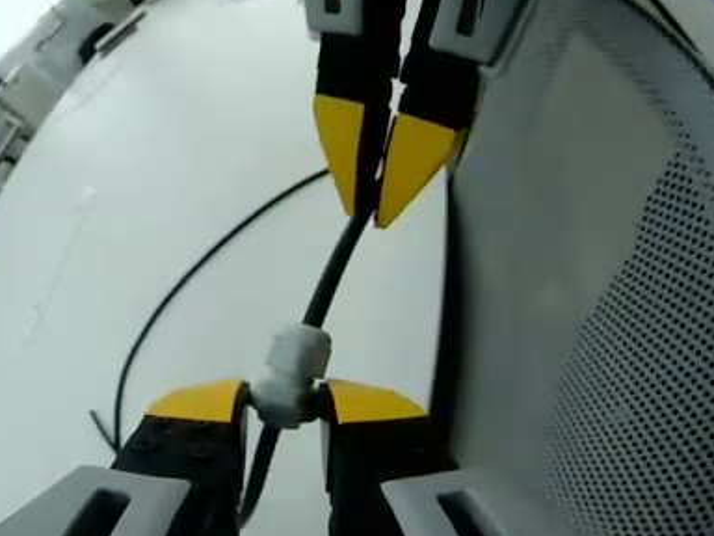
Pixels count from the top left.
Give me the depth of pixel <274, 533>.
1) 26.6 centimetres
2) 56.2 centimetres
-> 1
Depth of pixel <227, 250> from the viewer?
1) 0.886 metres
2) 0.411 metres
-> 2
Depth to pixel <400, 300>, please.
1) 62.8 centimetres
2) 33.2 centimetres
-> 2
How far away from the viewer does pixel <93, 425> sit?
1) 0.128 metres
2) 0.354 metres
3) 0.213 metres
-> 2
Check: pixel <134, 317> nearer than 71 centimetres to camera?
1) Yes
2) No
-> 1
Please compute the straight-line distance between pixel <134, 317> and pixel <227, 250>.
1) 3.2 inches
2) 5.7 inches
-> 2
